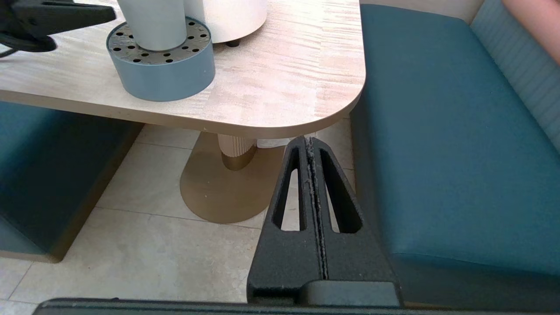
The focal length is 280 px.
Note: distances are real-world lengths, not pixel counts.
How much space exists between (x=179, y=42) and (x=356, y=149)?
2.425 ft

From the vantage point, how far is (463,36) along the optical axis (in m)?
1.08

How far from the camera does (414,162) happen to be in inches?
26.77

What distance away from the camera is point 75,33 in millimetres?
410

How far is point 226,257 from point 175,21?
0.80 metres

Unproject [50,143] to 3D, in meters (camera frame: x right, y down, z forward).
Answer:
(-0.621, -0.043, 0.761)

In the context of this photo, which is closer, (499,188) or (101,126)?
(499,188)

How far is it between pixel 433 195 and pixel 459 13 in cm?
110.4

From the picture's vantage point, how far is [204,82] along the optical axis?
353 mm

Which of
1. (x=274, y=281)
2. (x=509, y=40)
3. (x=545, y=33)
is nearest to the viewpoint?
(x=274, y=281)

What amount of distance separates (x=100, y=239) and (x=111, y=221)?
0.07m

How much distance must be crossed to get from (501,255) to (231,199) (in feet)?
2.75

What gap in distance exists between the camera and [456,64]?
95.6cm

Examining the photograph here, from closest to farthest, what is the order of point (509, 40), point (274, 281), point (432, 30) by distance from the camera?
point (274, 281) < point (509, 40) < point (432, 30)

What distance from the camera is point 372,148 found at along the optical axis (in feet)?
2.47

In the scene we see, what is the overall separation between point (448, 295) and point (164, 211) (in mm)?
928

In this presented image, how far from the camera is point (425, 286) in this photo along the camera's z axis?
2.129 ft

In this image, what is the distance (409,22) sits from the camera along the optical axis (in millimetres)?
1142

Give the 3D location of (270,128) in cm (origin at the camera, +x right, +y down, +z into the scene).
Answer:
(-1.0, -3.5, 32.3)

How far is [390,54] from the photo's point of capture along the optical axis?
38.67 inches

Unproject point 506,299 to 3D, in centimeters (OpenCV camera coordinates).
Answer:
(54.0, 33.2, 65.1)

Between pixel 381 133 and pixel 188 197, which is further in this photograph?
pixel 188 197
